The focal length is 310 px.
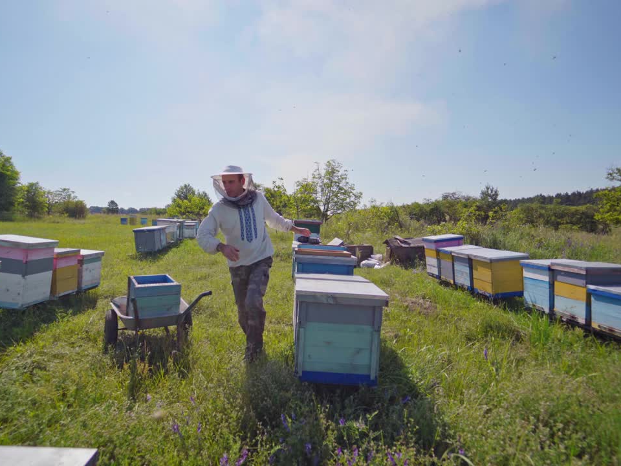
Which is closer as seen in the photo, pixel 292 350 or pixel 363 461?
pixel 363 461

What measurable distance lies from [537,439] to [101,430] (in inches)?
109

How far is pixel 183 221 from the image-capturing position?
48.9ft

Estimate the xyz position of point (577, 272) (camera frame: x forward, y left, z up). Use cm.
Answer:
(388, -310, -47)

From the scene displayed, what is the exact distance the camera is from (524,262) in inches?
185

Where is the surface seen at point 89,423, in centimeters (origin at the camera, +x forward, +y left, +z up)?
(201, 148, -127)

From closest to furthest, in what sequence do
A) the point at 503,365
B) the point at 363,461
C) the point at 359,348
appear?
the point at 363,461 < the point at 359,348 < the point at 503,365

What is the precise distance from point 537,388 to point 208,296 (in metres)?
4.61

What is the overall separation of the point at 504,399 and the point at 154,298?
3.21 metres

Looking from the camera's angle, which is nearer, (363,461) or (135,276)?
(363,461)

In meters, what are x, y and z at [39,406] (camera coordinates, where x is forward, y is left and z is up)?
(2.19, 2.00, -1.28)

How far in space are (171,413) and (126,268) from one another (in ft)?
21.8

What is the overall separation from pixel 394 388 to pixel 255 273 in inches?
65.2

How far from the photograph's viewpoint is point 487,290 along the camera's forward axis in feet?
17.0

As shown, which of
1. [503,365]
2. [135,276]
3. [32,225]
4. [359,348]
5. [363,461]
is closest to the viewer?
[363,461]

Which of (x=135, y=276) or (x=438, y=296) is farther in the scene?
(x=438, y=296)

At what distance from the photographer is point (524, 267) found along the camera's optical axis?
4748 mm

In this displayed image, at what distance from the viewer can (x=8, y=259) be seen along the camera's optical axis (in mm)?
3744

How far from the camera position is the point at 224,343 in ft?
11.3

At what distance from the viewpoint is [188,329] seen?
369 centimetres

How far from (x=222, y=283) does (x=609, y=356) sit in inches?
224

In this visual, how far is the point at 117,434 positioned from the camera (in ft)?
6.33

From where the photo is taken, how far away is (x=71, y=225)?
2425cm
